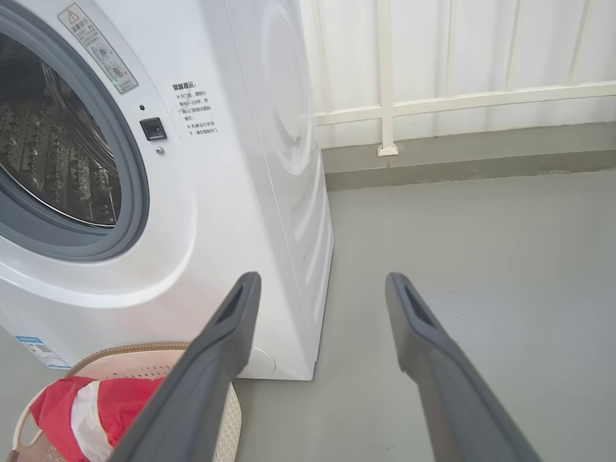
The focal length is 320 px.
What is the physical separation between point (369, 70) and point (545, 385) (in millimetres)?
893

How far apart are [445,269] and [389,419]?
1.180 feet

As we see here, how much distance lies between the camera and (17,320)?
0.53 m

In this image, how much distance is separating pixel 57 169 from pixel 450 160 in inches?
39.06

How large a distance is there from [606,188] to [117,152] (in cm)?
114.7

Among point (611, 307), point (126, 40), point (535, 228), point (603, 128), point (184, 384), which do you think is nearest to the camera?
point (184, 384)

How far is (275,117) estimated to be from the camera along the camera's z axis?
15.07 inches

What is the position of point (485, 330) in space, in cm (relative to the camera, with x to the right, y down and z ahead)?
(31.7, 17.7, 55.1)

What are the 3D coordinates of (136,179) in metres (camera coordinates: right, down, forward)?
(-0.189, -0.056, 0.347)

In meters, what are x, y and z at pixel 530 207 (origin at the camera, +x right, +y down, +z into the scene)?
(0.600, -0.063, 0.825)

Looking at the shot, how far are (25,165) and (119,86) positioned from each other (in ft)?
1.35

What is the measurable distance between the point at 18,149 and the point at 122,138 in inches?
15.50

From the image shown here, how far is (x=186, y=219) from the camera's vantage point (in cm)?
36.4

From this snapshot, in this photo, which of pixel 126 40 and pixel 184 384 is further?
pixel 126 40

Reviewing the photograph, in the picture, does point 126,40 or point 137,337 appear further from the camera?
point 137,337

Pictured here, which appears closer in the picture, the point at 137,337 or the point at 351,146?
the point at 137,337

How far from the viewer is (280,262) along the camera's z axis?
381 millimetres

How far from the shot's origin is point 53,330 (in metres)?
0.53

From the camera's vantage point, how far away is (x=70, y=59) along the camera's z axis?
282mm

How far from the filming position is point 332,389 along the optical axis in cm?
51.1

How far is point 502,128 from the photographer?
3.464ft

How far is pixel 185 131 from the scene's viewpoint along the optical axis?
0.946ft

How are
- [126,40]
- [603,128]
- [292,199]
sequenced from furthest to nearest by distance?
[603,128] > [292,199] > [126,40]
